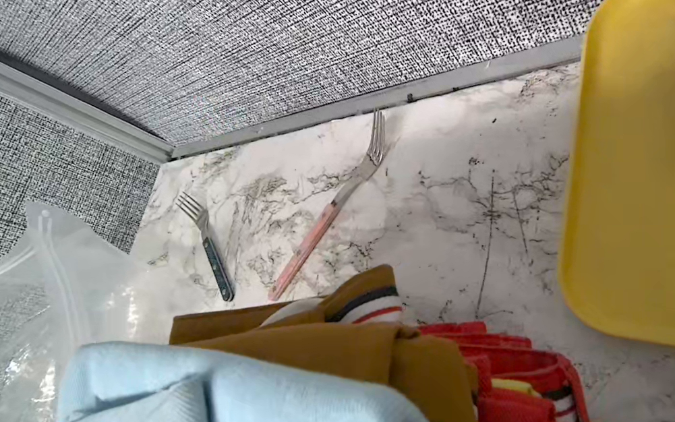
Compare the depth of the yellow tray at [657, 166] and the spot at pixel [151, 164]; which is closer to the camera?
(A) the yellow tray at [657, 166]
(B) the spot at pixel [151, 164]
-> (A) the yellow tray at [657, 166]
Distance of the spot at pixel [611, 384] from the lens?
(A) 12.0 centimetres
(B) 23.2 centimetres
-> (B) 23.2 centimetres
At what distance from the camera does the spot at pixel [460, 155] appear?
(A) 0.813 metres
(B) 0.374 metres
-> (B) 0.374 metres
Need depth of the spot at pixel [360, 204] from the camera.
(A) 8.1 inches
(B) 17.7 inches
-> (B) 17.7 inches
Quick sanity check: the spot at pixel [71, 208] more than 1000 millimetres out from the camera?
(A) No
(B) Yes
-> (A) No
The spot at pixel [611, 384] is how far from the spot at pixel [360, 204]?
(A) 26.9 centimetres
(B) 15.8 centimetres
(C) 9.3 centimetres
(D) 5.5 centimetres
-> (A) 26.9 centimetres
